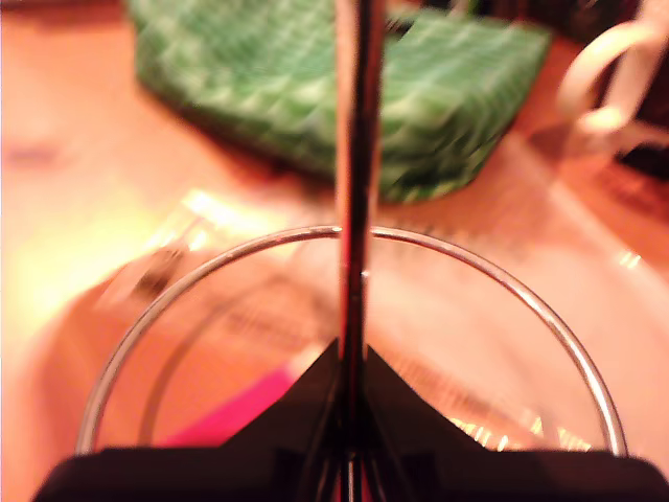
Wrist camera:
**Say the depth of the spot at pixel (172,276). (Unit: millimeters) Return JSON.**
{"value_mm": 206}

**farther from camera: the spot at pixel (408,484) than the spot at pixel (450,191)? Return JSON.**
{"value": false}

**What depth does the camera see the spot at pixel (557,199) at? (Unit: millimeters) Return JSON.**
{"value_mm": 227}

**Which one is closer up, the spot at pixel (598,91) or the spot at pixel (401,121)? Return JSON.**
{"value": "spot at pixel (401,121)"}

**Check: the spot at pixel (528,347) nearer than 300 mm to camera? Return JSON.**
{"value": true}

